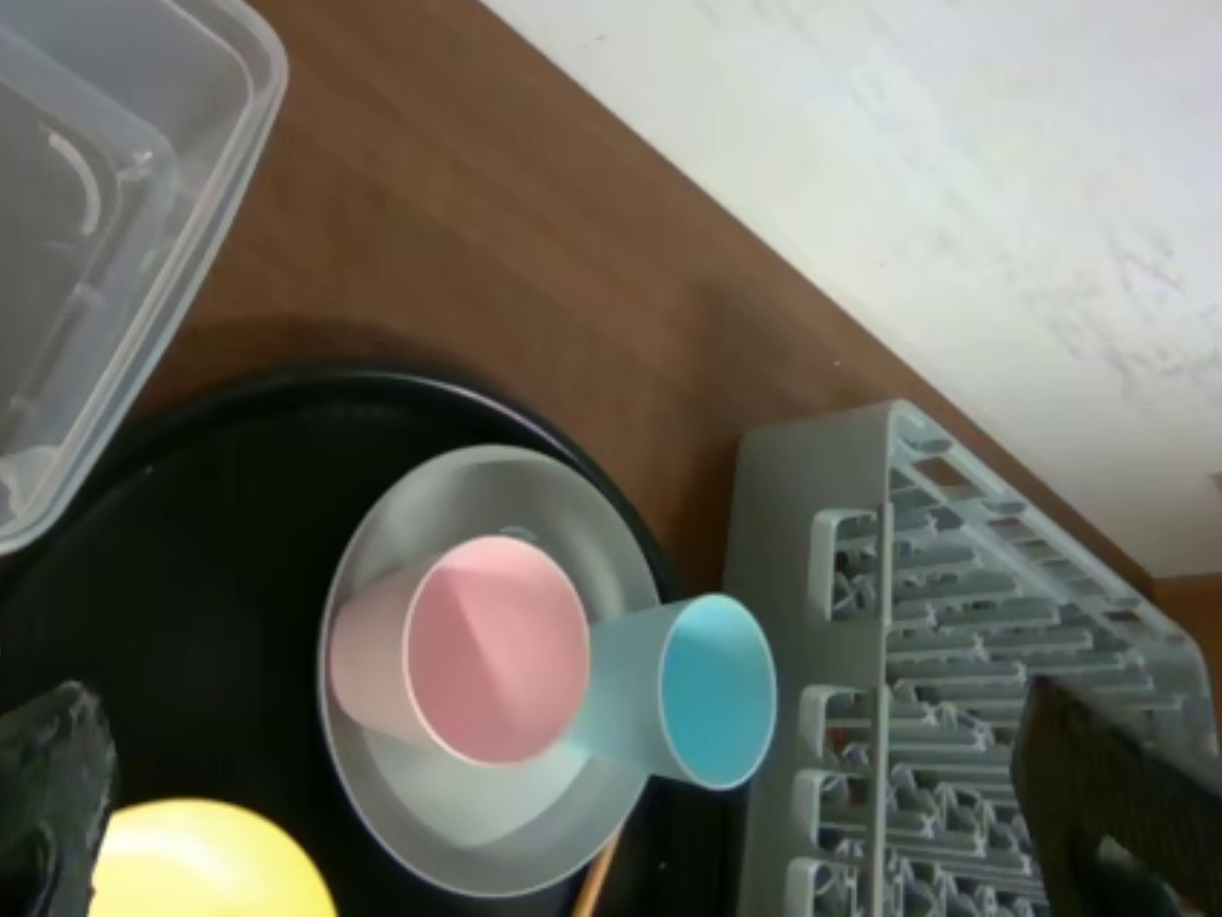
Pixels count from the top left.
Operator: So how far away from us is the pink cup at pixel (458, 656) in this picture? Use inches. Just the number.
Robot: 13.1
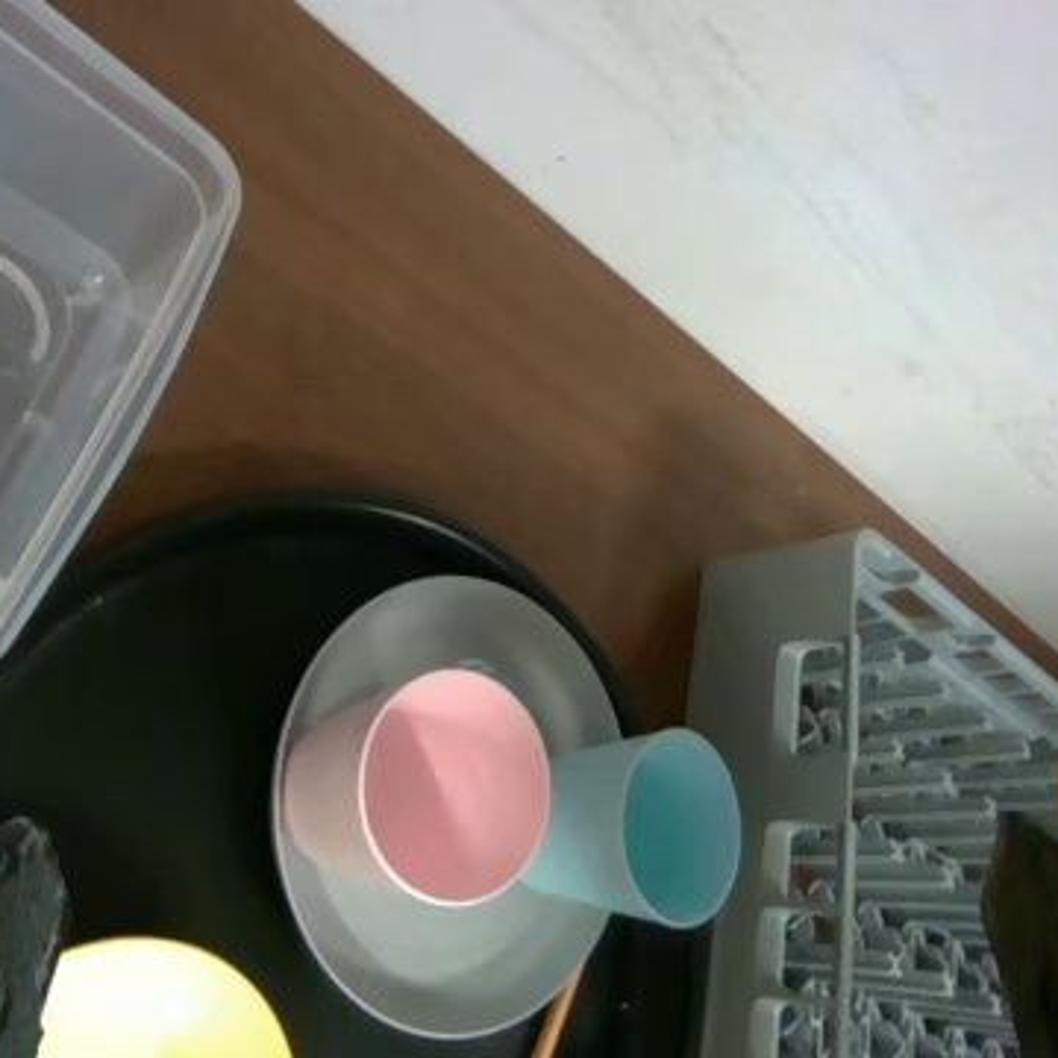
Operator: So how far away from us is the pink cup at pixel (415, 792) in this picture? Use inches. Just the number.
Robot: 13.1
